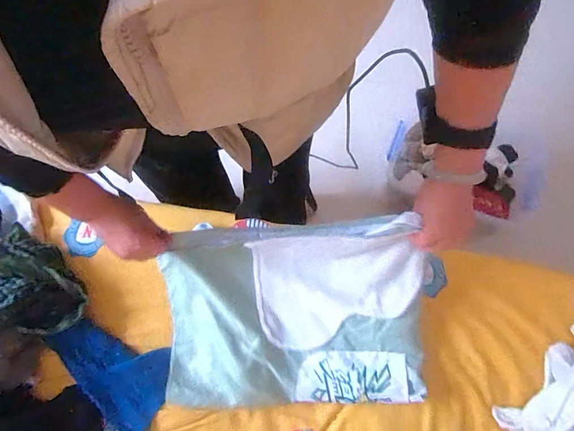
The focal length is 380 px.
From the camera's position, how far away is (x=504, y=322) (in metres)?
0.61

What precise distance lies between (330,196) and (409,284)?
0.60 metres

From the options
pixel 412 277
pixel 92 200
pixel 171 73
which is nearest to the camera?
pixel 171 73

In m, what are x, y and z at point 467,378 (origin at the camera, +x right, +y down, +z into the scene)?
(0.285, 0.258, 0.591)

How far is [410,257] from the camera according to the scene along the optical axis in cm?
54.7

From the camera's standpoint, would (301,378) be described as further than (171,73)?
Yes

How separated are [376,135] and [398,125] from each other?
0.06 m

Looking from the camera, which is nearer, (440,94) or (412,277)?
(440,94)

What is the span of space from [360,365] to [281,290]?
0.17 m

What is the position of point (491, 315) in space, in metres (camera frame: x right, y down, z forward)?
(0.336, 0.165, 0.617)

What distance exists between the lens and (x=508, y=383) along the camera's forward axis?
58.8 centimetres

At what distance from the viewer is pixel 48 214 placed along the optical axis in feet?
2.21

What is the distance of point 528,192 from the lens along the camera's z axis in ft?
3.18

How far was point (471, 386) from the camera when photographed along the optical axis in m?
0.59

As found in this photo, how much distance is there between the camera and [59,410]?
1.928 feet

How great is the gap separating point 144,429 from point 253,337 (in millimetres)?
234

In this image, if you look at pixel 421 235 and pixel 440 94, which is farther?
pixel 421 235

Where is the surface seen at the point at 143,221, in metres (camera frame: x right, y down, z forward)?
(-0.191, 0.009, 0.501)

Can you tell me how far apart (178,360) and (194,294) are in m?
0.11

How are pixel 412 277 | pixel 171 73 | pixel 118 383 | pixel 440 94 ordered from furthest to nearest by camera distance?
pixel 118 383
pixel 412 277
pixel 440 94
pixel 171 73

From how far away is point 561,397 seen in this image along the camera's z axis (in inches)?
20.91

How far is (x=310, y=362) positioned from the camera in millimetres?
583

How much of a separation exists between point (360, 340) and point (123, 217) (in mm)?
390
